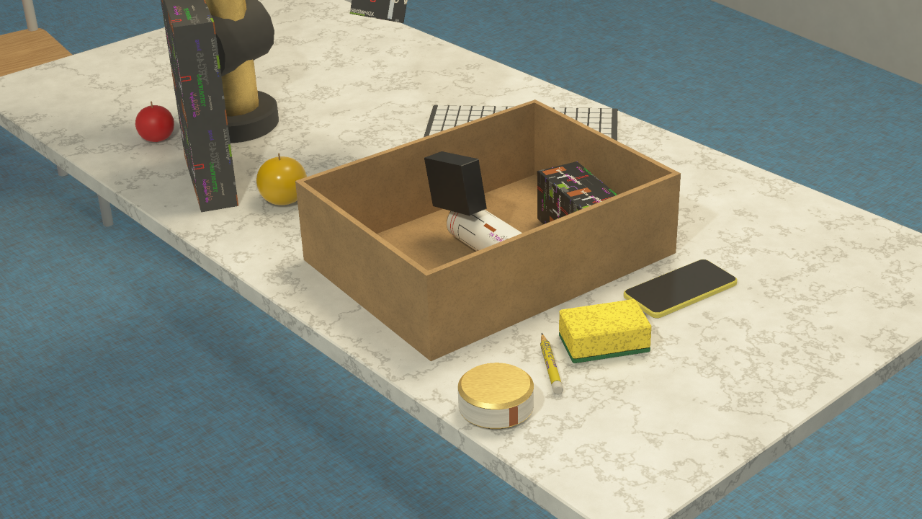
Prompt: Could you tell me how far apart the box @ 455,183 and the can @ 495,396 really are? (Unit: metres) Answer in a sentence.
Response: The straight-line distance between the box @ 455,183 and the can @ 495,396 is 0.38 metres.

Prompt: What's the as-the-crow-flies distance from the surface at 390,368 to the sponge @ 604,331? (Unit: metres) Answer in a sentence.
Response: The distance from the surface at 390,368 to the sponge @ 604,331 is 0.26 metres.

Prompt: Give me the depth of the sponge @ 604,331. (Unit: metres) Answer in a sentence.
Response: The z-distance from the camera to the sponge @ 604,331 is 1.55 metres.

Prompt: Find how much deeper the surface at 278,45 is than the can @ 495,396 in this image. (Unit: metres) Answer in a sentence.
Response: From the viewpoint, the surface at 278,45 is farther than the can @ 495,396 by approximately 1.00 metres.

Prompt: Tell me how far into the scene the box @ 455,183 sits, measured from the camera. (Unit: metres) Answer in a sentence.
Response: The image puts the box @ 455,183 at a depth of 1.74 metres.

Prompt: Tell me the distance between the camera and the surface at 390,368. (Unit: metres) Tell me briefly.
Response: The camera depth at the surface at 390,368 is 1.57 metres.

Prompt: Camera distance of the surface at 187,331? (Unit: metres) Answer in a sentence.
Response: Seen from the camera, the surface at 187,331 lies at a depth of 3.24 metres.

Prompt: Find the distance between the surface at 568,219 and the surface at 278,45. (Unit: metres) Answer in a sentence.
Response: The straight-line distance between the surface at 568,219 and the surface at 278,45 is 1.02 metres.

